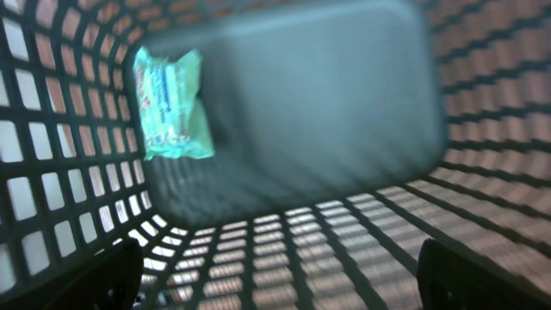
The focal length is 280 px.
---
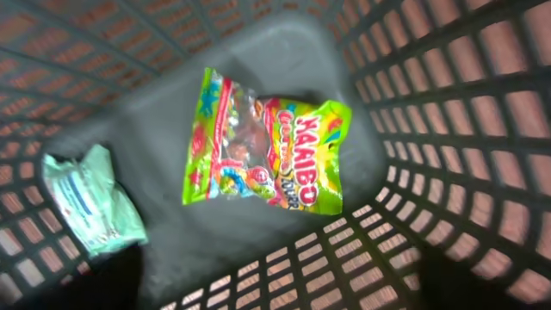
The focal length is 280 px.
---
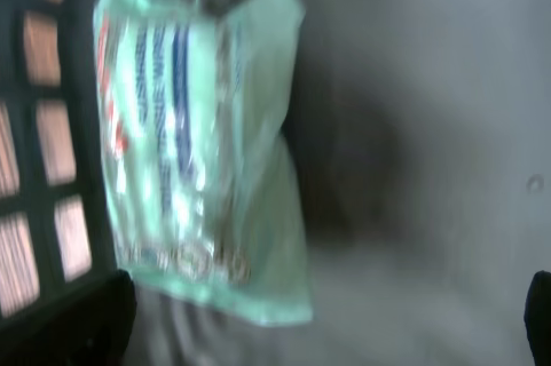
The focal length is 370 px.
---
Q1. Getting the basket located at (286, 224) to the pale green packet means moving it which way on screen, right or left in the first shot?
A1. left

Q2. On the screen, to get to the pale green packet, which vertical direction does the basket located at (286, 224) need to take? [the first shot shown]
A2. up

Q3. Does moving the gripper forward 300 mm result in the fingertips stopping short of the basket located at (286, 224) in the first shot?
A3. nope

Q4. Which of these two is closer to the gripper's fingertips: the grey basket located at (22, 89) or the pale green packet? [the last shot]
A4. the pale green packet

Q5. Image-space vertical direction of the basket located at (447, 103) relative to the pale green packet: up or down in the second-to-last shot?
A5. up

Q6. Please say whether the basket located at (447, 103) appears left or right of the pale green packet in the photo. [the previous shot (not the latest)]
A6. right

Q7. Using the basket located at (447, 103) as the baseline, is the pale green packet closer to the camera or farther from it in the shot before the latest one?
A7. farther

